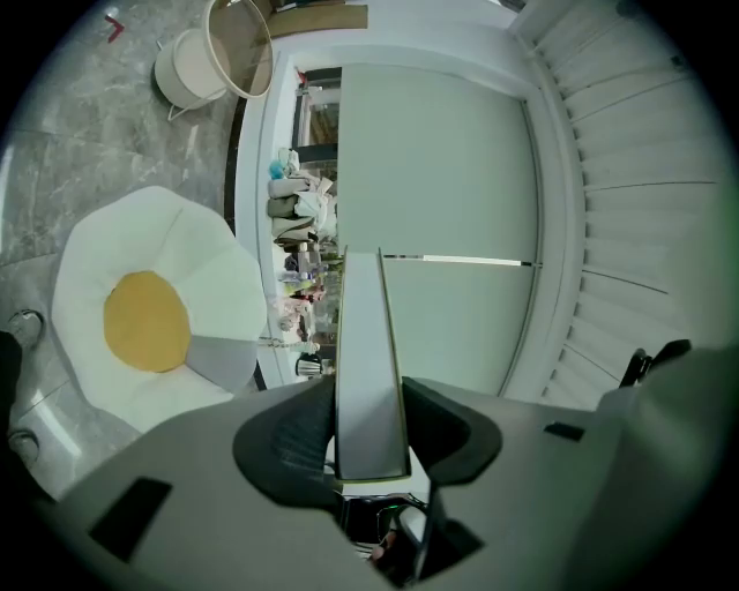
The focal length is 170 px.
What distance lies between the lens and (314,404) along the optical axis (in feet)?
0.229

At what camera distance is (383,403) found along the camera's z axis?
84mm

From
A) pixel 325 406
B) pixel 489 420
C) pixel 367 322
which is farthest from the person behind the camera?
pixel 367 322

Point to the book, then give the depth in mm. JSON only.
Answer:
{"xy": [370, 369], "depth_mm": 96}

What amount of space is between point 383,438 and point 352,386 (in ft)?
0.104

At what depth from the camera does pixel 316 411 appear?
0.071m

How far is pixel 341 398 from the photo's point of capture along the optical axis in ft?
0.276

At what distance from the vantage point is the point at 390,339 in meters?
0.107

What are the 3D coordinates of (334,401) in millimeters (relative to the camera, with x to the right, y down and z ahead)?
(-19, 58, 85)

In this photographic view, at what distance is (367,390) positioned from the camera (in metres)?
0.089

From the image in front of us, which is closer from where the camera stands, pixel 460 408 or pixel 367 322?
pixel 460 408

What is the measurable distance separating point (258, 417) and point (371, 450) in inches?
2.14

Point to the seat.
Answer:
[191,248]

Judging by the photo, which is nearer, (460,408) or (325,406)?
(460,408)

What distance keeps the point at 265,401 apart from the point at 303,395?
0.056 ft

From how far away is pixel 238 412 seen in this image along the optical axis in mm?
51

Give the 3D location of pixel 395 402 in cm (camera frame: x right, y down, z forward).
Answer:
(1.4, 5.8, 8.4)

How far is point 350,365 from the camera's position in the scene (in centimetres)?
9.6

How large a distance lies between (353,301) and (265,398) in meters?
0.079
